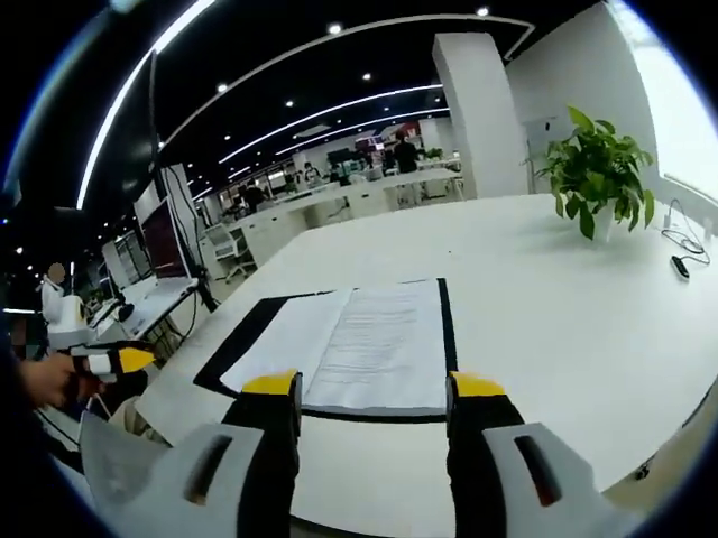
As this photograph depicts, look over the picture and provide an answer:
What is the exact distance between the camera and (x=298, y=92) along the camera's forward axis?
332.4cm

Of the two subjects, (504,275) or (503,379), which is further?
(504,275)

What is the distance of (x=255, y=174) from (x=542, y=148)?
249.48 inches

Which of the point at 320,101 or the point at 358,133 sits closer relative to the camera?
the point at 320,101

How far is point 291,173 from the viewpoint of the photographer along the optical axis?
5567mm

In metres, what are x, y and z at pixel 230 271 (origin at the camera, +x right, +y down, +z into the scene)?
(-2.066, -0.055, 3.120)

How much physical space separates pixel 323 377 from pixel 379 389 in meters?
0.089

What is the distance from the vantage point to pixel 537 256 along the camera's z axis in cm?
46.1

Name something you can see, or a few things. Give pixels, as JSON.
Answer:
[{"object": "green potted plant", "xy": [589, 179]}]

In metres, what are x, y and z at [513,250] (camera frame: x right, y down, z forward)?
(0.365, -0.063, 0.517)

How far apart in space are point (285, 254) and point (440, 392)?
0.870 metres

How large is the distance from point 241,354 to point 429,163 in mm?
5042

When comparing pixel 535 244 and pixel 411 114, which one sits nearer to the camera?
pixel 535 244

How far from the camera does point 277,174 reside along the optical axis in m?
5.533

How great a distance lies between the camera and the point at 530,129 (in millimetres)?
2286

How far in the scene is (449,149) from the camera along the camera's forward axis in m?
5.592

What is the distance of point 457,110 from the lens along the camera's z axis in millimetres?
2181

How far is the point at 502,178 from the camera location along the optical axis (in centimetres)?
233.2
